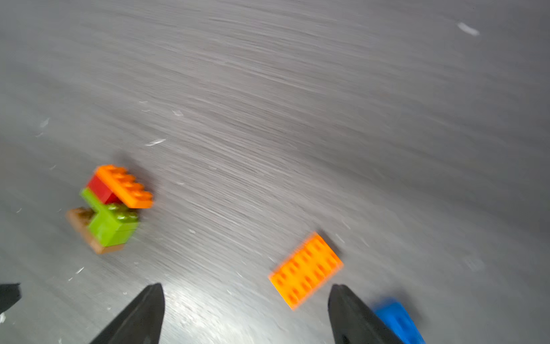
Looking at the loose orange oblong brick located at (x=306, y=270) and the surface at (x=320, y=100), the camera sits closer to the loose orange oblong brick located at (x=306, y=270).
Looking at the surface at (x=94, y=74) and the surface at (x=229, y=233), the camera sits closer to the surface at (x=229, y=233).
Looking at the surface at (x=335, y=307) and the surface at (x=396, y=48), the camera sits closer to the surface at (x=335, y=307).
Looking through the camera, the surface at (x=143, y=172) is about 26.7 centimeters away.
The camera is separated from the surface at (x=262, y=53) by 27.0 centimeters.
